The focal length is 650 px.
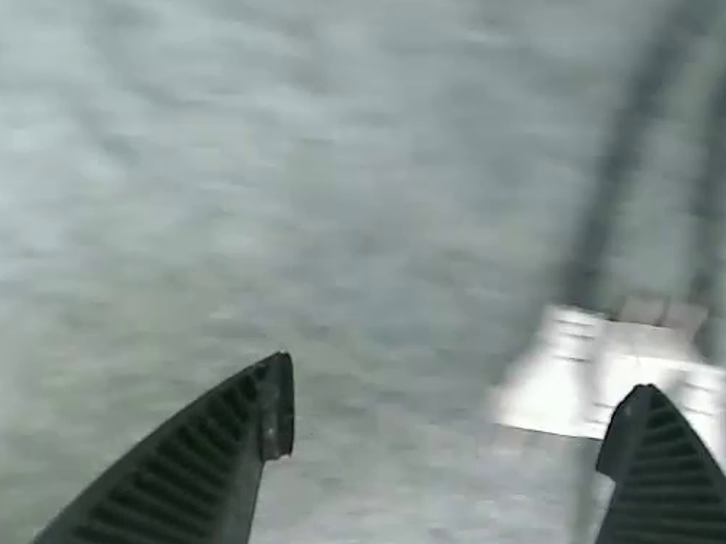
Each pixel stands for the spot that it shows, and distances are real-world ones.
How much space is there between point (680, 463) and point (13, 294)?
17.8cm

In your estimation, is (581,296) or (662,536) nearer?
(662,536)

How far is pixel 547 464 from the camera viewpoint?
8.56 inches

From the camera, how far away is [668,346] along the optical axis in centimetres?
19.6

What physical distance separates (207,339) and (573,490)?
5.19 inches

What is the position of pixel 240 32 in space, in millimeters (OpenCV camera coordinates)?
(-30, -59, 161)

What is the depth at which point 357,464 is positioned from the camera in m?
0.22

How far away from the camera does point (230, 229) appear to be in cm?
18.2

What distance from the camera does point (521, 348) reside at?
19.7 centimetres

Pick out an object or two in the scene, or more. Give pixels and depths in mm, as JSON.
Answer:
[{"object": "white socket", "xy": [613, 367], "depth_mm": 199}]

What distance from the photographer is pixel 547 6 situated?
16.0cm

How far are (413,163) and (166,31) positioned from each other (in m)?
0.07

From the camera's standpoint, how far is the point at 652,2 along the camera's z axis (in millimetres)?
160

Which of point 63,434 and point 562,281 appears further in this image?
point 63,434

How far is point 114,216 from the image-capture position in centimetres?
18.1

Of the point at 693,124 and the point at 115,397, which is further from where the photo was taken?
the point at 115,397

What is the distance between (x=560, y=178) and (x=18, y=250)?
152 millimetres

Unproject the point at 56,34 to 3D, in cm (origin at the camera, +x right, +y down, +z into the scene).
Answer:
(-7.5, -5.8, 16.1)
